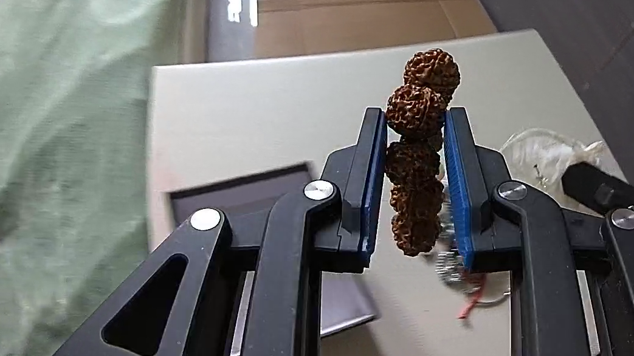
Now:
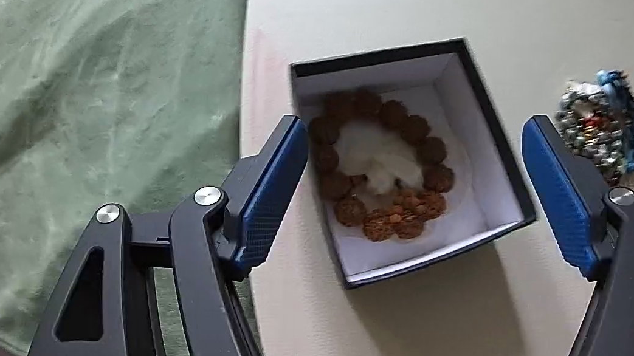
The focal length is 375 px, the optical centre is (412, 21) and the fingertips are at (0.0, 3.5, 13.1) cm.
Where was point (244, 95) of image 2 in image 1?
[150, 208]
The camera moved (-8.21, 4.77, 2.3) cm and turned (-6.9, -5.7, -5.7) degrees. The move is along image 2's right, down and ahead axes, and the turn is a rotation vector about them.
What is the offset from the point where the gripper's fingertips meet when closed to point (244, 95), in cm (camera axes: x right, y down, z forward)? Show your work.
Match in image 1: (150, 208)
Lens distortion: too large to triangulate
Estimated depth ≈ 22.4 cm
Right of the camera ≈ -11.0 cm
Down from the camera ≈ 4.8 cm
From the fingertips = (right, down, depth) - fingertips = (-11.0, 4.8, 22.4) - (0.0, 3.5, 13.1) = (-11.0, 1.3, 9.3) cm
Between the fingers? no
